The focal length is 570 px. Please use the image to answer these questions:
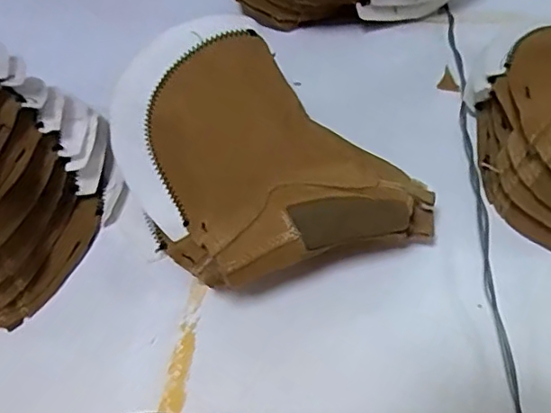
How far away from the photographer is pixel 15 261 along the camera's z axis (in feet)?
1.35

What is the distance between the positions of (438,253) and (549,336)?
95 mm

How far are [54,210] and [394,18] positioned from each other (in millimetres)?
380

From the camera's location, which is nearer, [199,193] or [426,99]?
[199,193]

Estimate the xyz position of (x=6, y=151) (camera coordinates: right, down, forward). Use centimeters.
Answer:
(-18.9, -3.9, 40.3)

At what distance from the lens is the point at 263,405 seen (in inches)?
14.76

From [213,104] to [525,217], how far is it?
0.25m

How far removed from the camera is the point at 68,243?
45.8 cm

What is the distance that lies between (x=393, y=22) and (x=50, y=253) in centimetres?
40.6

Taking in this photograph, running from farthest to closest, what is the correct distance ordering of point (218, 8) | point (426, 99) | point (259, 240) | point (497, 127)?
point (218, 8), point (426, 99), point (497, 127), point (259, 240)

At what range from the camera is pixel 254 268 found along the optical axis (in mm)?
358

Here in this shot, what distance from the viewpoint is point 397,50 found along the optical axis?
0.61 meters

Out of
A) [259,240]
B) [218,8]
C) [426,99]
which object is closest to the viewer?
[259,240]

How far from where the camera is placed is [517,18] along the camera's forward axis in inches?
23.22

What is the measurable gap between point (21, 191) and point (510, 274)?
0.36 meters

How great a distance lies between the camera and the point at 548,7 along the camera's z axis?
1.952 feet

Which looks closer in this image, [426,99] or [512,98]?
[512,98]

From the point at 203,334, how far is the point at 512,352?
0.21m

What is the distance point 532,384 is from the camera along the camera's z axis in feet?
1.18

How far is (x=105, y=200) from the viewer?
482mm

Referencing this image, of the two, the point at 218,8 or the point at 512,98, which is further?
the point at 218,8

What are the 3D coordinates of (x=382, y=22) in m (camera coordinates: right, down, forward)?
(0.112, -0.192, 0.596)

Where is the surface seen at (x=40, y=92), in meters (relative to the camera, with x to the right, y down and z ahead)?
(-0.188, -0.092, 0.459)
